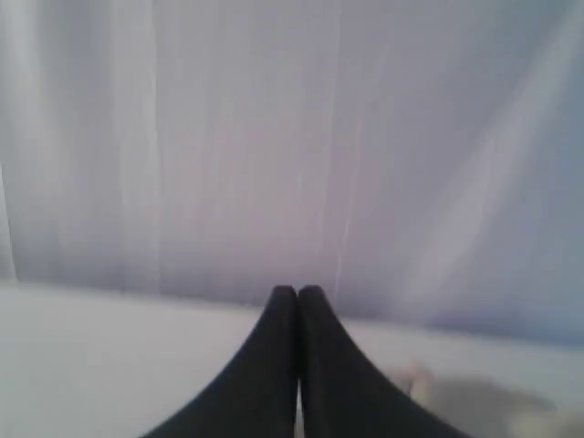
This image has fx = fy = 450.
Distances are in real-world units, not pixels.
The straight-line distance between point column 347, row 31 and point column 20, row 328 is 0.637m.
Between point column 278, row 277 and point column 504, row 375, the greater distance from the camera belongs to point column 278, row 277.
From the viewpoint of this photo, point column 347, row 31 is 0.615m away.
For point column 383, row 402 versus point column 20, row 328, closer to the camera is point column 383, row 402.
Measured from the camera, the farther of point column 26, row 126 and point column 318, row 24 is point column 26, row 126.
